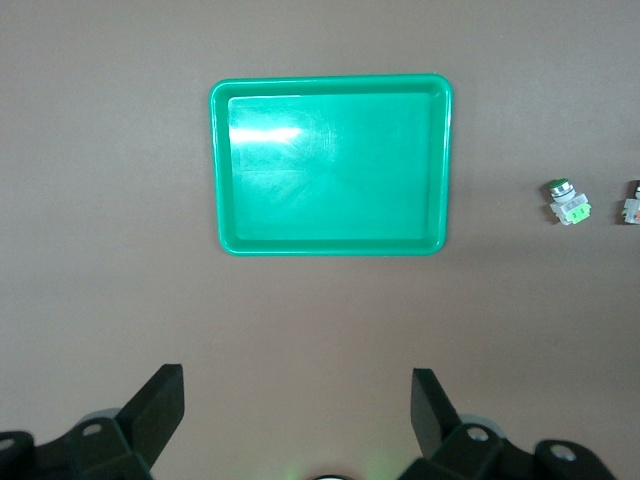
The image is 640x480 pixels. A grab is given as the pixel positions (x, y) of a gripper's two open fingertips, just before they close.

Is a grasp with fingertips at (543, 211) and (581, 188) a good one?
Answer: Yes

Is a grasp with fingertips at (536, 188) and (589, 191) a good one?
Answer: Yes

